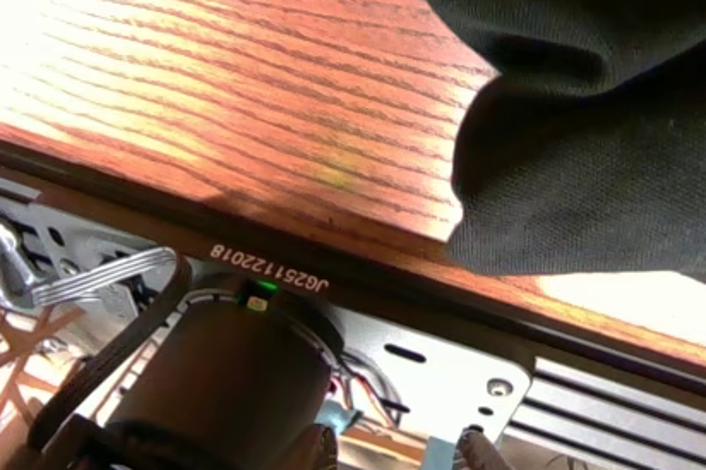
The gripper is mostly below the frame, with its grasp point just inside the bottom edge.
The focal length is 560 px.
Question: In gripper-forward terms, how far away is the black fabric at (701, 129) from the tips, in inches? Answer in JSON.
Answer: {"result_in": 1.6}

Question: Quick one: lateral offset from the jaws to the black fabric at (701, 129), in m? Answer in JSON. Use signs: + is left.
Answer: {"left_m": -0.062}

